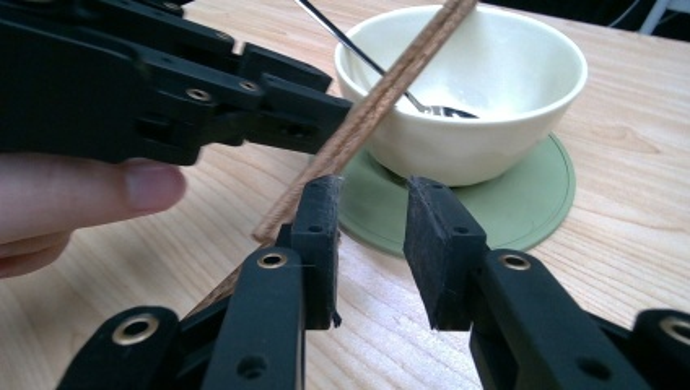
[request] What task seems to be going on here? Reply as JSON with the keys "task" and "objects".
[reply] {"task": "handling a brown stick, possibly a chopstick, with grippers near a bowl", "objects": ["brown stick", "white bowl", "spoon", "green mat"]}
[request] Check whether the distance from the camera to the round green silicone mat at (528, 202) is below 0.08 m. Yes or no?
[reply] No
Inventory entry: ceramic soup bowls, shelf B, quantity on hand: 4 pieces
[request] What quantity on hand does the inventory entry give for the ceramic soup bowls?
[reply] 4 pieces
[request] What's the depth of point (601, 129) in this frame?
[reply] ~0.237 m
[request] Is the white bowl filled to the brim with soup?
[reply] No, there is no soup filling the bowl.
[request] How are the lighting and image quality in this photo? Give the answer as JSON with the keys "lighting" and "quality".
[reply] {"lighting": "bright enough to see the scene clearly", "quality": "a little soft and grainy, but the main objects are easy to make out"}
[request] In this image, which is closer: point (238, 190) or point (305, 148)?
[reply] Point (305, 148)
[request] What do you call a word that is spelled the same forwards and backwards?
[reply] A palindrome
